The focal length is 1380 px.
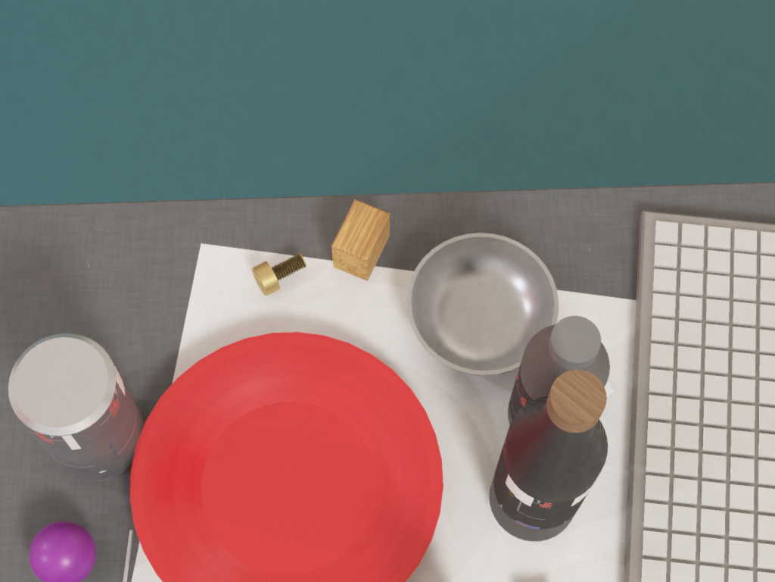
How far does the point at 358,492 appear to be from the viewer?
940mm

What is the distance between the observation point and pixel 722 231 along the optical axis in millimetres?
1000

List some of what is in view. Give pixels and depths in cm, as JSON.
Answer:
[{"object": "bowl", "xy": [480, 302], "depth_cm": 99.2}, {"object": "block", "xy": [361, 239], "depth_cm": 96.9}]

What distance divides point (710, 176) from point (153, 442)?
111.0cm

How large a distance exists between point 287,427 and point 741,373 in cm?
31.8

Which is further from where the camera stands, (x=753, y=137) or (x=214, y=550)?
(x=753, y=137)

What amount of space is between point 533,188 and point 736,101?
31.1 centimetres

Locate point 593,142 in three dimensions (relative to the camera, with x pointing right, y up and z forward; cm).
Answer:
(27.8, 20.0, 185.8)

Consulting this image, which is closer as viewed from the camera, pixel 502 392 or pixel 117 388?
pixel 117 388

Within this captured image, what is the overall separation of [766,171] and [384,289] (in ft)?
3.27

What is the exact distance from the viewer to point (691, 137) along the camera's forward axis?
1861mm

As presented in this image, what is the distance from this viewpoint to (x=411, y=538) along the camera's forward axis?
36.00 inches

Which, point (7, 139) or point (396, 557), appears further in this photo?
point (7, 139)

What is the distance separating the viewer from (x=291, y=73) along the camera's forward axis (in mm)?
1894

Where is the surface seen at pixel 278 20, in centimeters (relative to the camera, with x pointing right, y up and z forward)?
(-15.3, 37.8, 192.6)

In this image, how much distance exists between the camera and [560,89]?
1.89 m

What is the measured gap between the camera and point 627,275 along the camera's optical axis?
100.6 cm

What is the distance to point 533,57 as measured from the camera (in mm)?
1906
